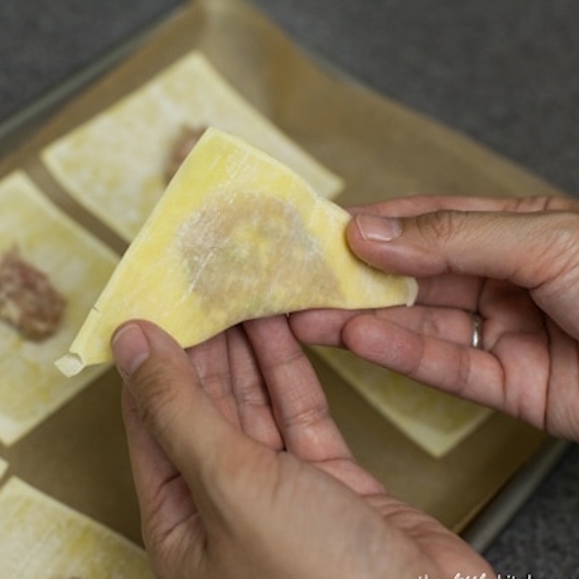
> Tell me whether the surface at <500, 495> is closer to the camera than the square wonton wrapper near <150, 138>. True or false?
True.
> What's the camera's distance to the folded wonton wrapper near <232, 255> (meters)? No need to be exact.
0.45 meters.
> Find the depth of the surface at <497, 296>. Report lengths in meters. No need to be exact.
0.51 meters.
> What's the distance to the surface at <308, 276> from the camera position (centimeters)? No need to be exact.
46 centimeters.
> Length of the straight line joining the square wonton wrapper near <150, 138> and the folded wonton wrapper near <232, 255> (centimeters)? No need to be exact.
18 centimeters.
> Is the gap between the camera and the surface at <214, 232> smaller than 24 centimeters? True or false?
False.
